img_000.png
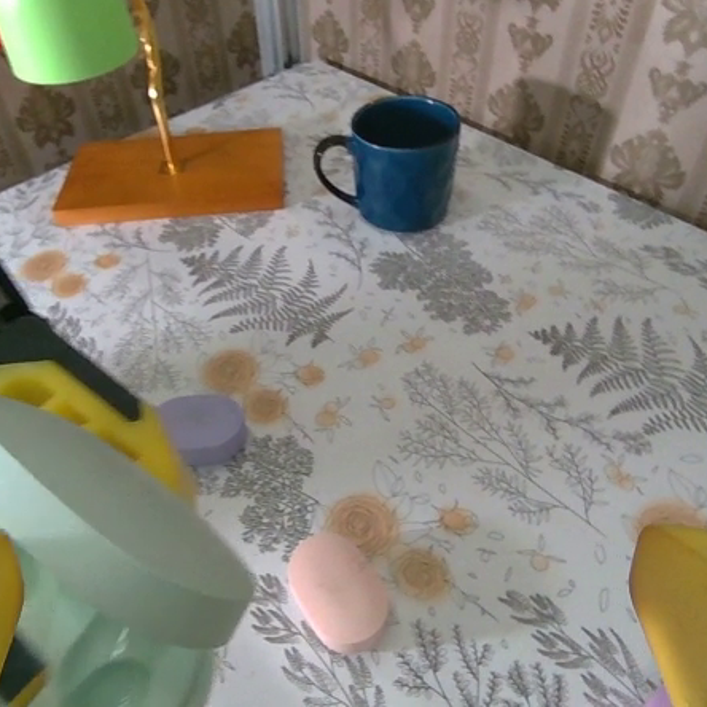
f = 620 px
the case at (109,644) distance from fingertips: 0.040 m.
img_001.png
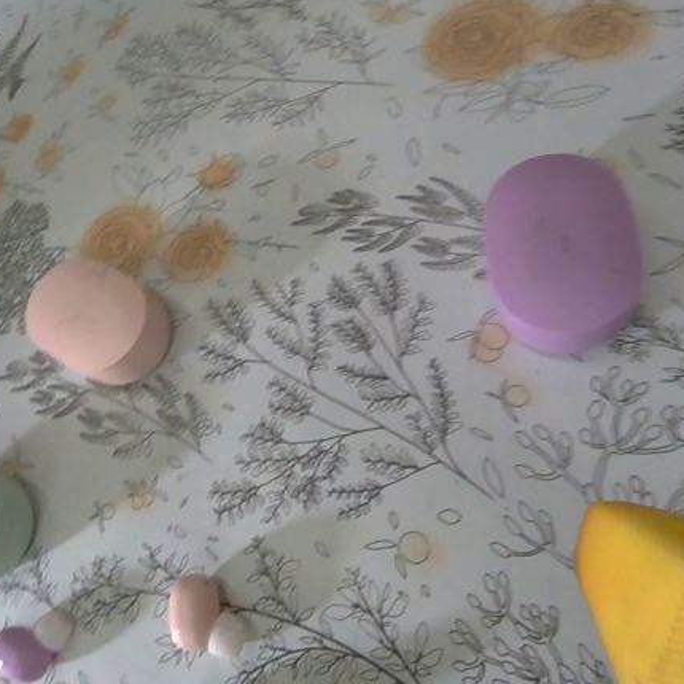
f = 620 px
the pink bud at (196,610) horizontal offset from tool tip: Left by 0.020 m.
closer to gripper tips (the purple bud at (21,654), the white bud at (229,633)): The white bud.
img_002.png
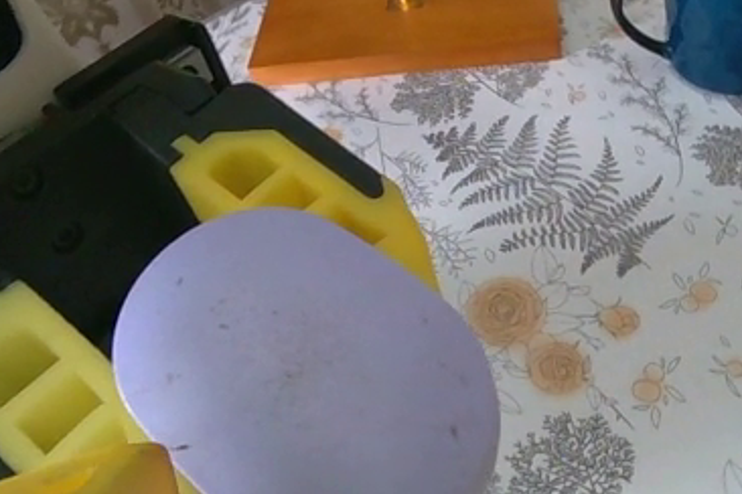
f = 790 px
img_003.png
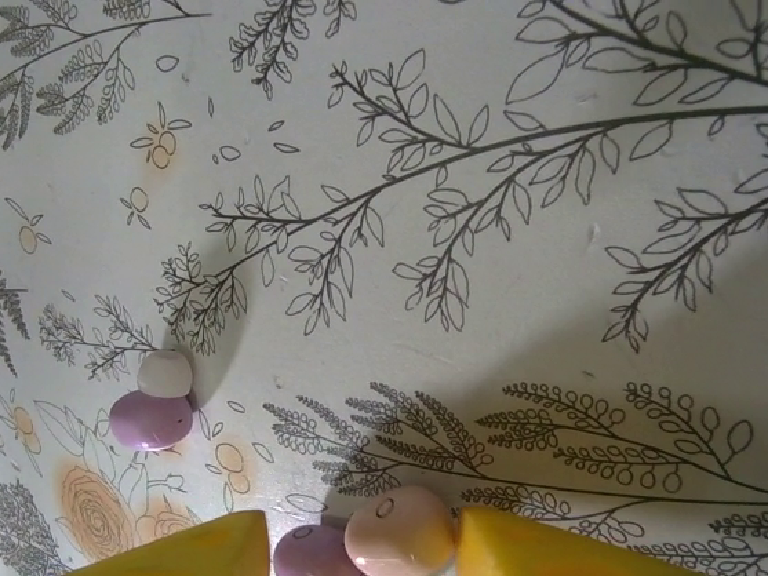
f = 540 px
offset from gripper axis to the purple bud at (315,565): Left by 0.009 m; down by 0.015 m.
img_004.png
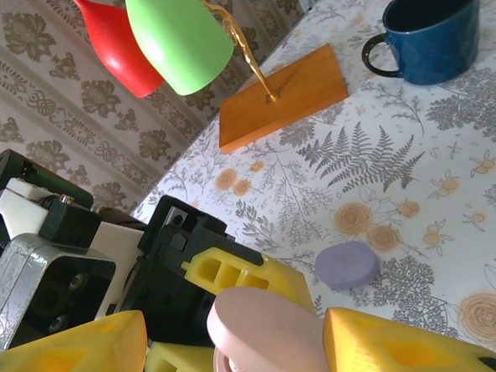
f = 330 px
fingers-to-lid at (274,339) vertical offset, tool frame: Down by 0.004 m.
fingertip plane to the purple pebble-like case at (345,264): 0.188 m.
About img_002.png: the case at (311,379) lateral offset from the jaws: Left by 0.020 m.
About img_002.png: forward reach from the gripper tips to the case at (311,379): 0.014 m.
